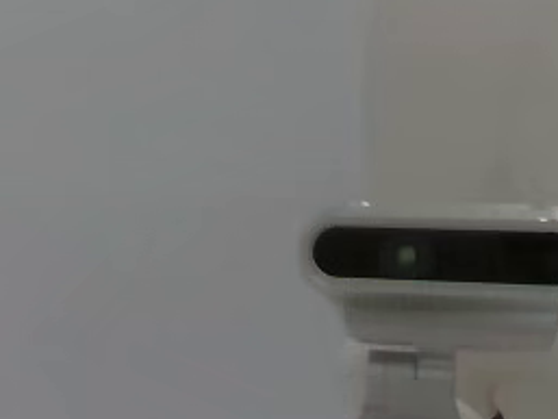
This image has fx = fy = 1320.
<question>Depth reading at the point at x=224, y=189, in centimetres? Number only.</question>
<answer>84.1</answer>
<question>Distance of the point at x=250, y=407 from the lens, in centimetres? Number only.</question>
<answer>83.4</answer>
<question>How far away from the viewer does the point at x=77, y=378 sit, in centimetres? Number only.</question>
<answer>84.9</answer>
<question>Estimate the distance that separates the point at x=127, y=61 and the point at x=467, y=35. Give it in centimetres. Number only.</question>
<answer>79.0</answer>
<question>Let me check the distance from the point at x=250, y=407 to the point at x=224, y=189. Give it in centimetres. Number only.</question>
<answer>13.7</answer>
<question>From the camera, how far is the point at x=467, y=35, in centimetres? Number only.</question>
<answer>156.9</answer>
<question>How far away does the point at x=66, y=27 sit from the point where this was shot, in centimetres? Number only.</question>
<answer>85.9</answer>
